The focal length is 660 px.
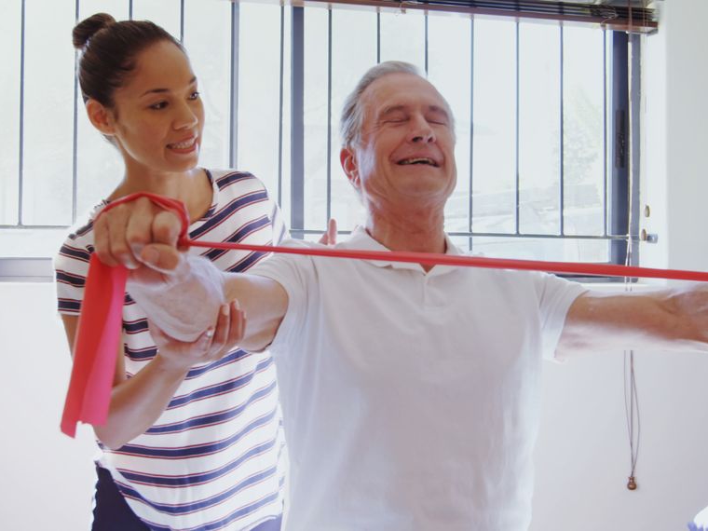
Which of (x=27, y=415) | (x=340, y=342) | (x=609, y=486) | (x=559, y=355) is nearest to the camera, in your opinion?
(x=340, y=342)

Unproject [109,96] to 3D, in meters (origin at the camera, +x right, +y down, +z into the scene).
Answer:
(-0.42, -0.29, 1.13)

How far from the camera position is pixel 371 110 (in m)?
1.20

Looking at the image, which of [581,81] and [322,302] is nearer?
[322,302]

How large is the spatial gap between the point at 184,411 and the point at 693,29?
233cm

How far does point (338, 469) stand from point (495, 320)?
0.33m

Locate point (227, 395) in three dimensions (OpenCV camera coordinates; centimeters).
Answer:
(-23, 23, 118)

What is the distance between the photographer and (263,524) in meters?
1.26

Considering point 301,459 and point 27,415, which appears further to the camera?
point 27,415

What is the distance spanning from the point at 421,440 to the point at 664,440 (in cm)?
190

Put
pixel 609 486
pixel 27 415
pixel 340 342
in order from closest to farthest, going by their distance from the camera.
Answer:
pixel 340 342, pixel 27 415, pixel 609 486

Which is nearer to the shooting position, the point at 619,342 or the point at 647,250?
the point at 619,342

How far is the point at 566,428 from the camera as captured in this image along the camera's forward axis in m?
2.43

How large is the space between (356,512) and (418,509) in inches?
3.5

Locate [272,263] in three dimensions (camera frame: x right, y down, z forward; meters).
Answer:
(-0.13, 0.00, 1.05)

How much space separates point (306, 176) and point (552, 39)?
113 cm

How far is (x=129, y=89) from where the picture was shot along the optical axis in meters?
1.10

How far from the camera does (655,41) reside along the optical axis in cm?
252

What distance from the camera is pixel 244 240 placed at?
121cm

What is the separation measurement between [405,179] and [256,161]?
54.9 inches

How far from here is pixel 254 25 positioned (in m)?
2.37

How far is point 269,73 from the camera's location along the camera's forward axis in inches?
94.7

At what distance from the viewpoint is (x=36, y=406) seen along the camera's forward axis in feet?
6.80
